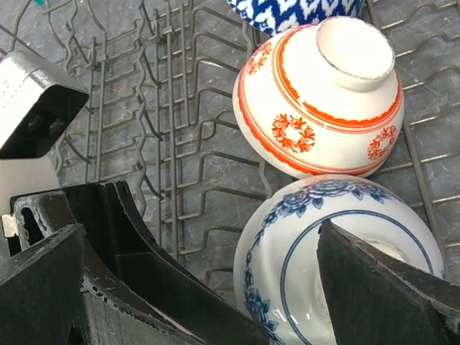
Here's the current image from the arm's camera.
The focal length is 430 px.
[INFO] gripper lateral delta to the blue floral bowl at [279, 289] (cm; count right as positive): +3.7
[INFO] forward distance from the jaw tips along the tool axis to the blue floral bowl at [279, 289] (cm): 1.0
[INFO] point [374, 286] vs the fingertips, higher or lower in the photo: lower
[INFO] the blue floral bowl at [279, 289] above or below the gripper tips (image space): below
